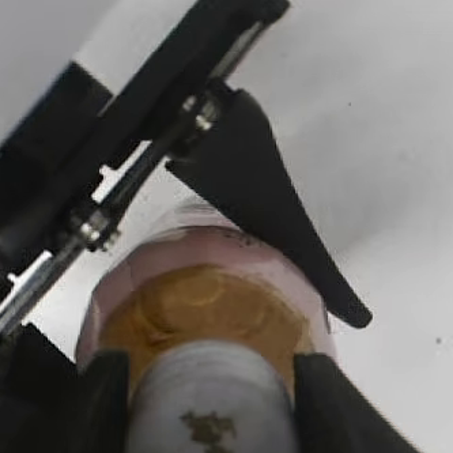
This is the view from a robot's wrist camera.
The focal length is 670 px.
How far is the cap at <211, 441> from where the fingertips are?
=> I estimate 1.9 cm.
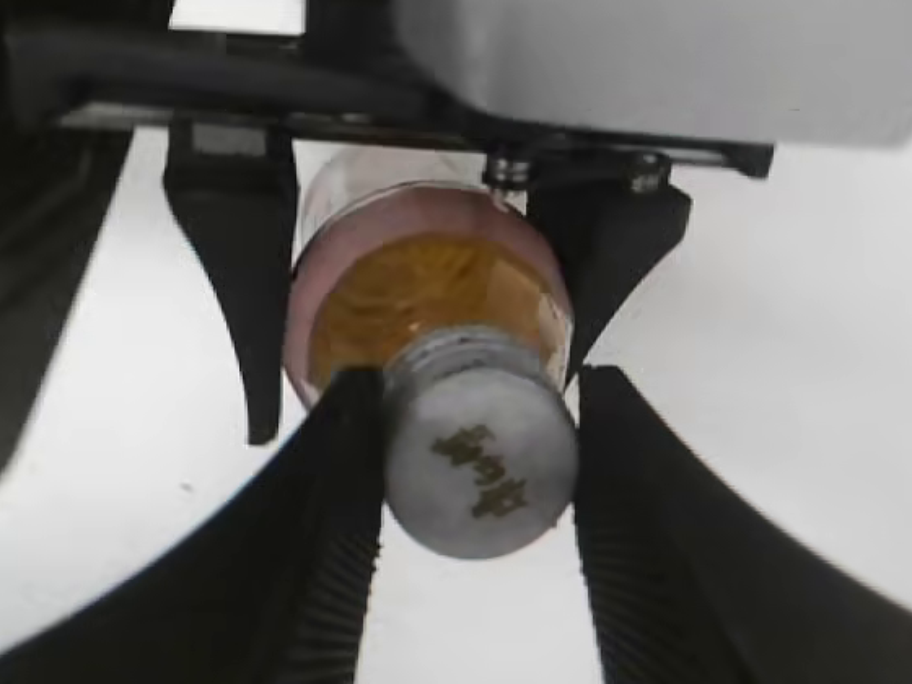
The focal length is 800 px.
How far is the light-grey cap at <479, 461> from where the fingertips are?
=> I estimate 1.4 cm.
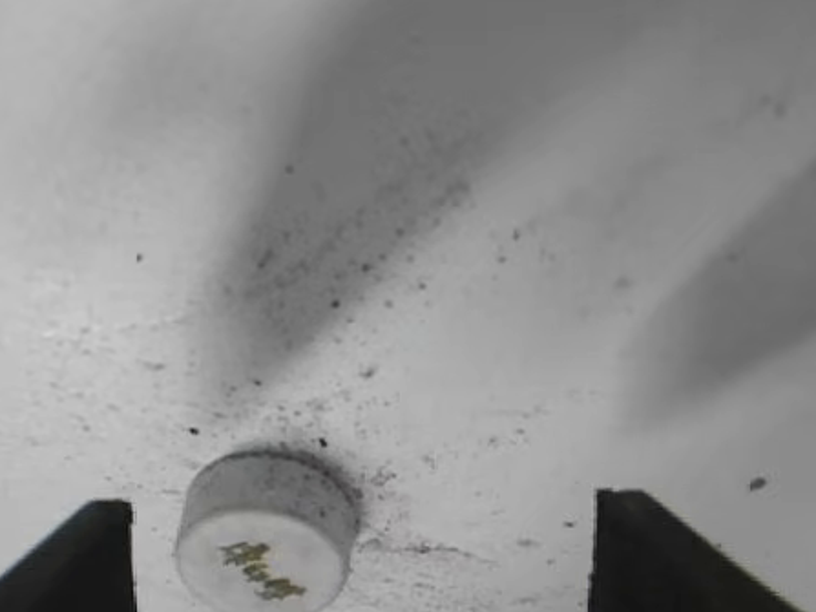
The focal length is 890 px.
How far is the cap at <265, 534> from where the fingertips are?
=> I estimate 2.4 cm.
